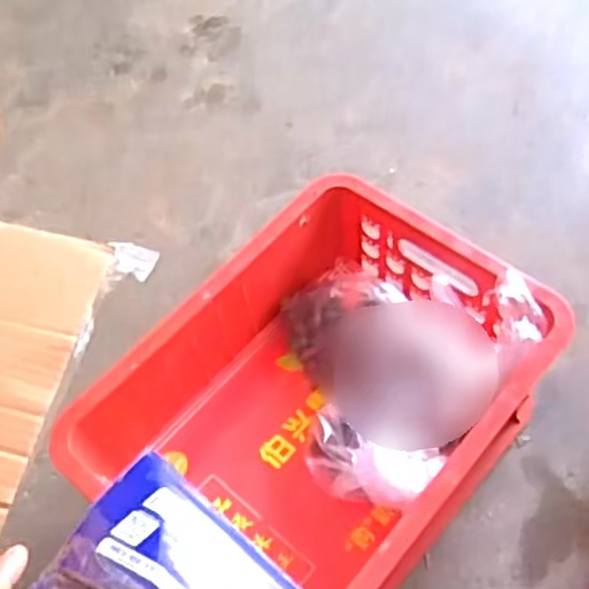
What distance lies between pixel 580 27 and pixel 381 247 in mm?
534

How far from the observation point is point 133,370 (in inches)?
24.53

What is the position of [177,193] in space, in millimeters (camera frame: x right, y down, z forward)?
(-143, -124, 929)

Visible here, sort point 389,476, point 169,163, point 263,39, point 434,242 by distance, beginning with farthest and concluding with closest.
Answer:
1. point 263,39
2. point 169,163
3. point 434,242
4. point 389,476

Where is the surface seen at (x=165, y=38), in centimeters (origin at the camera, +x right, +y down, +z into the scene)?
(-18.7, -37.2, 109.4)

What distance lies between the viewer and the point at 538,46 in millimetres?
1009

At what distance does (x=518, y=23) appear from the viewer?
103.0cm

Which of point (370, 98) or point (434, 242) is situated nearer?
point (434, 242)

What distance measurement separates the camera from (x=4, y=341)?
23.43 inches

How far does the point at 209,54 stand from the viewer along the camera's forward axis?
3.496 ft

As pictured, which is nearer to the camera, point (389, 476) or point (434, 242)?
point (389, 476)

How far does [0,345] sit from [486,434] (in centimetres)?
37.9

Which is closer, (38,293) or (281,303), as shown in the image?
(38,293)

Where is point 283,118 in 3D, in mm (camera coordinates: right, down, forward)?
(-14, -226, 973)

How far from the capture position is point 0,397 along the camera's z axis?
573mm

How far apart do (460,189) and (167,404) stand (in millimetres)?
442

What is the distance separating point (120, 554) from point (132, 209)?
2.018 ft

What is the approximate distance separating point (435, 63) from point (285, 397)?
1.727ft

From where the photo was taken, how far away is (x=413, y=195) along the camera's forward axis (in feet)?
2.975

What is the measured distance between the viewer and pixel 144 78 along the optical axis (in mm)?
1044

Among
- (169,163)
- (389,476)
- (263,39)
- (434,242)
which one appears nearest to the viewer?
(389,476)

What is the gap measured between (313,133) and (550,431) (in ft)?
1.527

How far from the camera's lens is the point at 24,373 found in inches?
23.03
